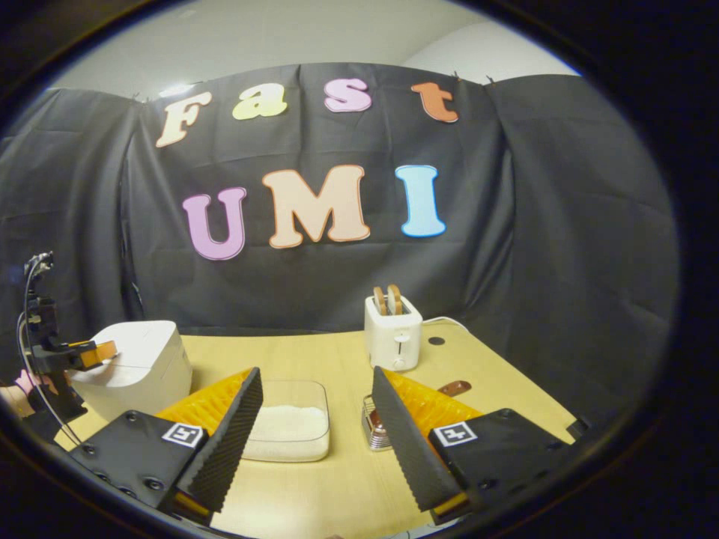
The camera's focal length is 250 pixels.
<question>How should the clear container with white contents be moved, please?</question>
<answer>Please keep it level and move it slowly so that the contents don't spill.</answer>
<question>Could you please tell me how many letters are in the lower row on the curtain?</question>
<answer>Three letters</answer>
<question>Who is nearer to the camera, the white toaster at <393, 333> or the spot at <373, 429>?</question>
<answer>spot at <373, 429></answer>
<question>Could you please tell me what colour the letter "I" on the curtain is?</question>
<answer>The letter "I" is light blue.</answer>
